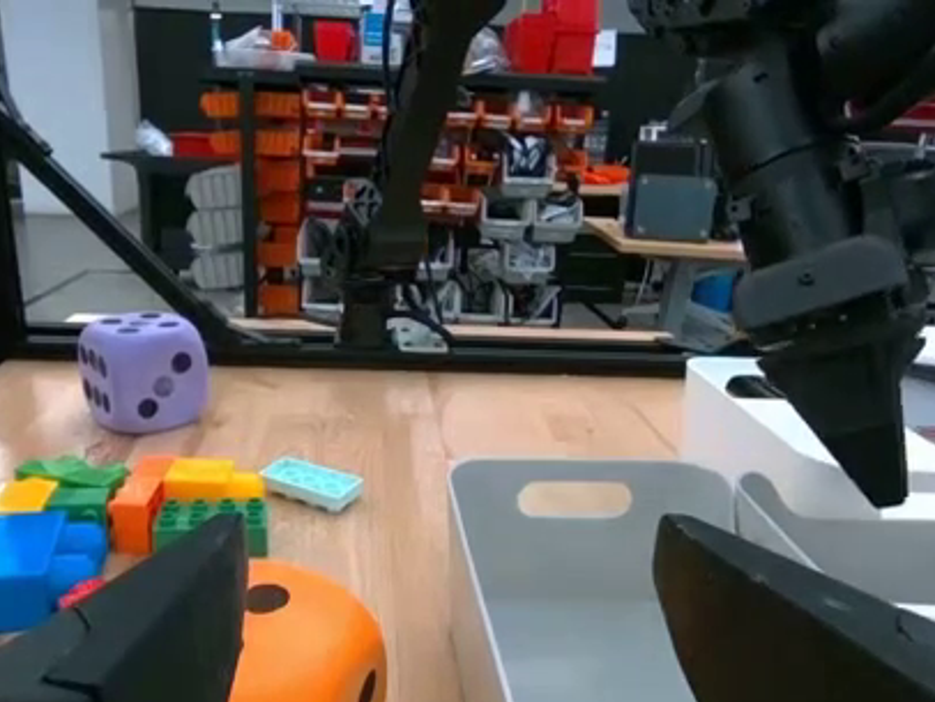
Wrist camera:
Input: Is the right half of the image free of the purple die @ <139, 353>?
Output: yes
Input: If your eyes travel down the frame, which of the green block @ <67, 470> or the purple die @ <139, 353> is the final one they meet?
Output: the green block
Input: For someone looking through this camera's viewfinder, is the purple die @ <139, 353> on their left or right?
Output: left
Input: Which half of the frame is the better place to drop a tool that must not touch the yellow block @ <194, 482>, left or right?
Output: right
Input: In top-left-origin pixel coordinates, is the y of the orange block @ <134, 507> minus the y of the purple die @ <139, 353> positive or negative?
Output: positive
